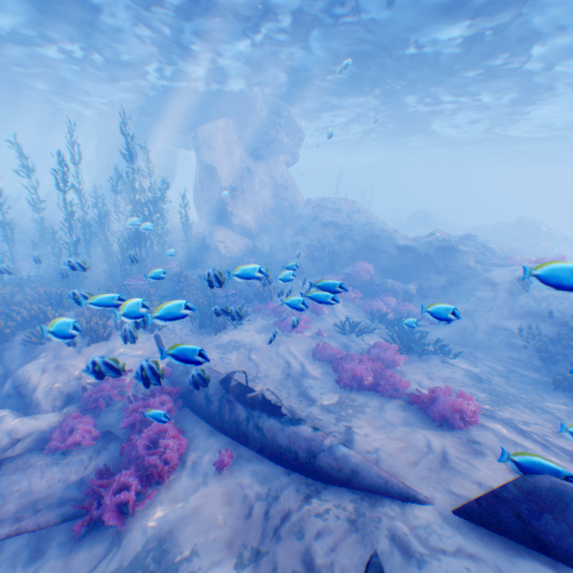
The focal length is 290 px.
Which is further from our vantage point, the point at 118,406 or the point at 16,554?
the point at 118,406

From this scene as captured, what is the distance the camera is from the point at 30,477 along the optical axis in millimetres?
5488

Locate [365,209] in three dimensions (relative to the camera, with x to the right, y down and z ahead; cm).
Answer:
(644, -622, 2328)

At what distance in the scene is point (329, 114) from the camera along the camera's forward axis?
2592cm

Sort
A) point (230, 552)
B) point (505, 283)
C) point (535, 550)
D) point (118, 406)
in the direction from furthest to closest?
point (505, 283), point (118, 406), point (230, 552), point (535, 550)

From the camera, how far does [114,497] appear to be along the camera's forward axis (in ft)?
16.4

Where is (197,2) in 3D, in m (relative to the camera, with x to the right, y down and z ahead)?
(-3.52, -11.22, 11.31)

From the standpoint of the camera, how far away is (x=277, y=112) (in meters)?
22.4

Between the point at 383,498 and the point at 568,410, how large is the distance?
22.7 feet

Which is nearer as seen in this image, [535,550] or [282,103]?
[535,550]

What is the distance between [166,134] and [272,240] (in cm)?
1648

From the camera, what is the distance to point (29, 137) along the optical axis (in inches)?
2047

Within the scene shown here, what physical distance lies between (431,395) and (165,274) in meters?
7.23

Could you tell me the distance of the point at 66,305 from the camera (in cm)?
1185

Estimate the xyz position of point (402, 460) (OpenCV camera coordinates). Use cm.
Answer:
(214, 322, 530)

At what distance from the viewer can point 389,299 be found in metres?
15.0

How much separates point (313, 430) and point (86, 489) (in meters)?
4.26

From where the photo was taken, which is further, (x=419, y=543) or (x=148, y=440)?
(x=148, y=440)

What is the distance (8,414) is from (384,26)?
1870 centimetres

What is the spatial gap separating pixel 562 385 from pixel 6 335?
59.8 ft

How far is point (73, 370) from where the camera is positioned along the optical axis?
8.60 metres

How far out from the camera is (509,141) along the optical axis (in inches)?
1282

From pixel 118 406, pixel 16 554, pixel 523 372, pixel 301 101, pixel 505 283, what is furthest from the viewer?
pixel 301 101
